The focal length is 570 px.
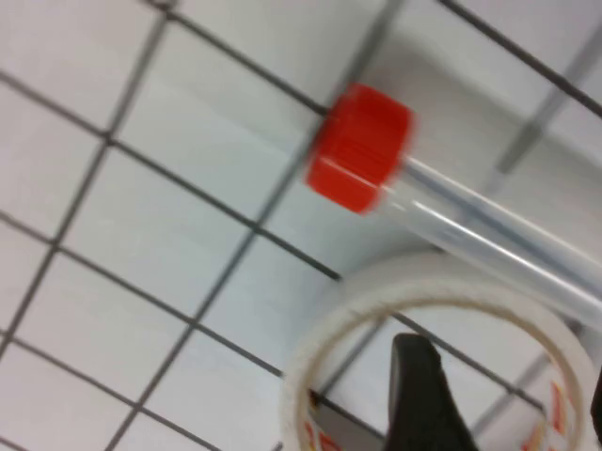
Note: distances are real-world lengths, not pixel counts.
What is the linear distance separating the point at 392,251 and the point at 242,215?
4.7 cm

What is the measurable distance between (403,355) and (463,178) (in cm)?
7.9

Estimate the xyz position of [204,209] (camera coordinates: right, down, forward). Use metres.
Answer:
(-0.029, -0.006, 0.171)

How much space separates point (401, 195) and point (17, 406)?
14.8cm

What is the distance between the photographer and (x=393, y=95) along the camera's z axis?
0.516 feet

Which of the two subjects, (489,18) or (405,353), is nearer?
(405,353)

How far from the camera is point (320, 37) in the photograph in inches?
6.02

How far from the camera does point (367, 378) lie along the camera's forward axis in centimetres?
18.7

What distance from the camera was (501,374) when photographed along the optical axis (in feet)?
0.60

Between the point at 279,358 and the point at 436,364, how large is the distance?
3.76 inches

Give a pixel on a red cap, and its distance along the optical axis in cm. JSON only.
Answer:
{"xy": [359, 147], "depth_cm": 13.4}

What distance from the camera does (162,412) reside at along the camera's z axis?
196 millimetres

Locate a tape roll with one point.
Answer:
(320, 377)

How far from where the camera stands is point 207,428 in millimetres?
198

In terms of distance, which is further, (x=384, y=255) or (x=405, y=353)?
(x=384, y=255)

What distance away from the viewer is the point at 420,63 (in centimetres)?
15.4

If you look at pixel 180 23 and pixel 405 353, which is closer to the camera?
pixel 405 353

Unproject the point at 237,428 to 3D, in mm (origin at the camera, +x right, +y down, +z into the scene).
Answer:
(-22, 68, 197)

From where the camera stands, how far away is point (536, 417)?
0.617 ft
